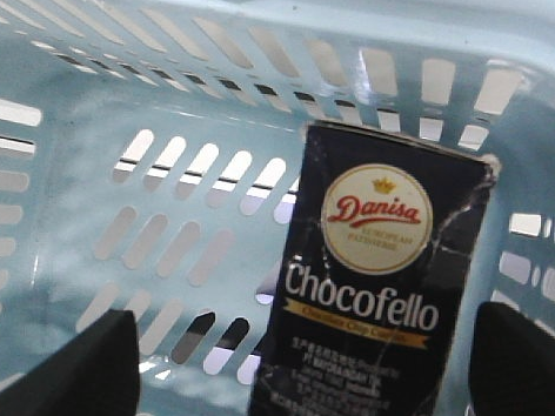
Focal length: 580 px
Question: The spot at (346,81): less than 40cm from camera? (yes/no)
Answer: Yes.

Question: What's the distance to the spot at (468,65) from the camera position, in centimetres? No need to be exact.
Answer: 14

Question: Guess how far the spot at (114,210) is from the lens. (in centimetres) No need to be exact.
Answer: 31

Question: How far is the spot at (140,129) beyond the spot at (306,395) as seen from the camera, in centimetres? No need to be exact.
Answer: 19

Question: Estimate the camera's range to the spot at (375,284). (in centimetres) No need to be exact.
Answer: 12

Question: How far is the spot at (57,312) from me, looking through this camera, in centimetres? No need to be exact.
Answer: 32

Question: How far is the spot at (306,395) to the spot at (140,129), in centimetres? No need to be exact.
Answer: 22

